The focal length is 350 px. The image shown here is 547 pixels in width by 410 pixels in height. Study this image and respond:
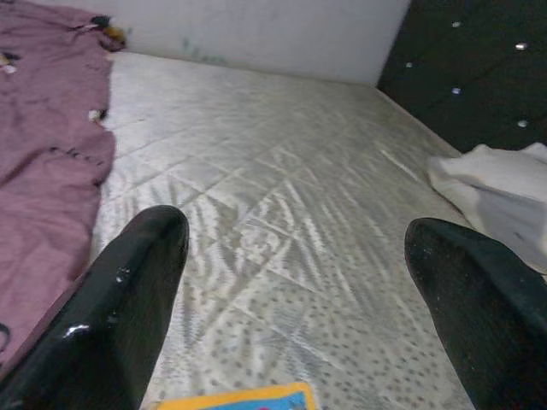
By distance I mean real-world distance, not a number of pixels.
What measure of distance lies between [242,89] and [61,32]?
551 mm

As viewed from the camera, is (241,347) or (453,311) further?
(241,347)

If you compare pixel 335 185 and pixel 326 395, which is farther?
pixel 335 185

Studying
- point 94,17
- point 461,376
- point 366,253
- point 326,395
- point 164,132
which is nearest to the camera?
point 461,376

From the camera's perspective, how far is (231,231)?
23.98 inches

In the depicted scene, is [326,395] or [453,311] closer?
[453,311]

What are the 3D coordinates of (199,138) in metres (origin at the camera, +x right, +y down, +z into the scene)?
(-0.184, -0.156, 0.830)

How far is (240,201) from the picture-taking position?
2.239 feet

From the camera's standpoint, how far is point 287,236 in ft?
2.081

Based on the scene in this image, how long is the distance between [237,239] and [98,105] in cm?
49.4

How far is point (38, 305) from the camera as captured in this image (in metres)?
0.388

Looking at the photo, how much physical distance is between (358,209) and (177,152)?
0.419 metres

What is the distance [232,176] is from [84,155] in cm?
28.7

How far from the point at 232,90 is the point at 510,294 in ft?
3.751

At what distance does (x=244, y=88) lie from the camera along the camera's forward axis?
3.853 feet

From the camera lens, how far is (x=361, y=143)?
1.057 m

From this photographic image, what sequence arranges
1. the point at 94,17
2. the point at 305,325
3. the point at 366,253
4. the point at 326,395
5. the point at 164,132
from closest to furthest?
the point at 326,395
the point at 305,325
the point at 366,253
the point at 164,132
the point at 94,17

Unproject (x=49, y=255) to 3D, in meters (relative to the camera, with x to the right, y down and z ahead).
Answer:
(-0.286, 0.067, 0.434)

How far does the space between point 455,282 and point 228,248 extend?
51.6 cm

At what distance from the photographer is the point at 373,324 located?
52.4 centimetres

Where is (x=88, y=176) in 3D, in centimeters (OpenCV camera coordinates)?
(-32.6, -4.7, 59.7)

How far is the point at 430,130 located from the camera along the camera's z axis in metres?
1.288

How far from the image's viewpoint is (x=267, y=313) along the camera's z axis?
0.495 meters
